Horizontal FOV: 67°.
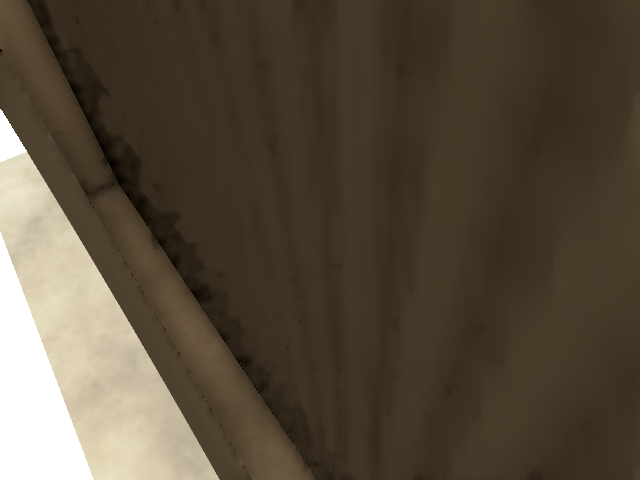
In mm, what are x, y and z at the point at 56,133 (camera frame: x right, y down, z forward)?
(-710, -287, 1315)

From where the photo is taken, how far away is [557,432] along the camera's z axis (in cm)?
17.9

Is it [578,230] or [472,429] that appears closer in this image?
[578,230]

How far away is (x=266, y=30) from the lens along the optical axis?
8.50 inches

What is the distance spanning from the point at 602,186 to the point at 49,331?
1.303 metres

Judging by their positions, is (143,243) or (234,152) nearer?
(234,152)

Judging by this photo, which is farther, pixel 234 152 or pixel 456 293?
pixel 234 152

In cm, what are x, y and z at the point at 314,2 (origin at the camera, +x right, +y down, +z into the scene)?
(-0.2, -8.5, 17.5)

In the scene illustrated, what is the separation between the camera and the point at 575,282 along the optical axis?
0.447 ft

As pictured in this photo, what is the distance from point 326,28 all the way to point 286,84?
0.170 ft

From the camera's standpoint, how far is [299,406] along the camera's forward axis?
0.665 m

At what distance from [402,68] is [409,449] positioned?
27.7cm

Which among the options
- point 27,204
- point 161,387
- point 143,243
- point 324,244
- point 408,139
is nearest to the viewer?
point 408,139

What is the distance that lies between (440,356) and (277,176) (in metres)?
0.141

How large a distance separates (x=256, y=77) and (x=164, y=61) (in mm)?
169

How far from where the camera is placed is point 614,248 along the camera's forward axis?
0.394 ft

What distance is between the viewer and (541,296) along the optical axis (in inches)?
5.93

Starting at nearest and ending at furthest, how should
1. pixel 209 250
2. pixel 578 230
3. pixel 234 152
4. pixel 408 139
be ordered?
pixel 578 230
pixel 408 139
pixel 234 152
pixel 209 250

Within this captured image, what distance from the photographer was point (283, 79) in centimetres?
22.5

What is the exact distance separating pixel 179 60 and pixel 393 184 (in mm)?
229

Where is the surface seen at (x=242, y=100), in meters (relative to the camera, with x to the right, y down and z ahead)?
(-0.045, -0.081, 0.282)

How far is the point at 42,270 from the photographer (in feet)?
4.270

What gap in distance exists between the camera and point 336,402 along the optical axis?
0.462 m
